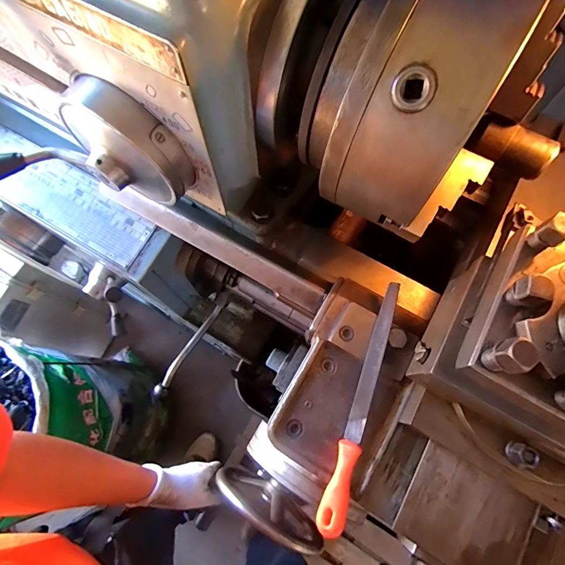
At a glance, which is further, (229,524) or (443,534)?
(229,524)

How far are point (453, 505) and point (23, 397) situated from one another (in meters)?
0.815

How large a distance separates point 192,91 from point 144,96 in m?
0.073

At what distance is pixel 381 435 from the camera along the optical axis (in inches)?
16.32

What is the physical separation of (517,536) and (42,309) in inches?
47.06

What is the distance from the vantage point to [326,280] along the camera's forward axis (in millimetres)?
527

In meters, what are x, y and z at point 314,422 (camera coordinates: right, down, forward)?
(0.039, 0.168, 0.423)

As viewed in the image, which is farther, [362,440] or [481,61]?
[362,440]

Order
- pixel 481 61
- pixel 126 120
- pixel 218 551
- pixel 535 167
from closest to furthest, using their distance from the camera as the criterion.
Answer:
1. pixel 481 61
2. pixel 535 167
3. pixel 126 120
4. pixel 218 551

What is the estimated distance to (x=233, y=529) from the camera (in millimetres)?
1306

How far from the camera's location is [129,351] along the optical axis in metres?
1.406

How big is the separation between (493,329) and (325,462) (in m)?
0.251

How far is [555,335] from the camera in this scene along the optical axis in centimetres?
24.2

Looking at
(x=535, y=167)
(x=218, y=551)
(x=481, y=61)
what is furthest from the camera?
(x=218, y=551)

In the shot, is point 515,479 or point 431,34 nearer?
point 431,34

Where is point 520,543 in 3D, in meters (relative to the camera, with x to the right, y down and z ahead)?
(0.241, 0.265, 0.357)

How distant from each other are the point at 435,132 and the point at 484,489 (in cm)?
36.4

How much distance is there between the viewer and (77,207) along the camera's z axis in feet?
1.924

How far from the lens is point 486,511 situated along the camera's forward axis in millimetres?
369

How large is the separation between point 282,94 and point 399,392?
1.171ft

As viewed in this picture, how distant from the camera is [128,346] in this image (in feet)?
4.603

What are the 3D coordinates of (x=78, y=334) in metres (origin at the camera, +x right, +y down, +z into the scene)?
(-0.732, 0.188, 1.263)

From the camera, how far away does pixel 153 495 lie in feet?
1.607
